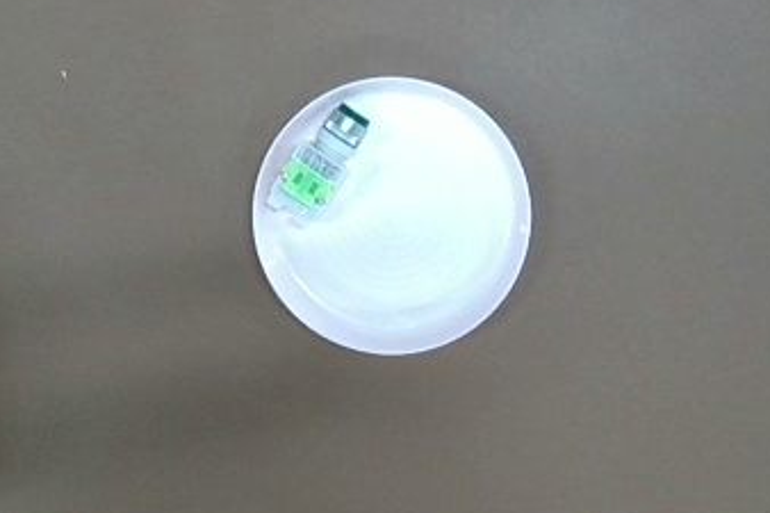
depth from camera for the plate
60.0 cm

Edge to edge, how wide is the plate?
18.4 cm

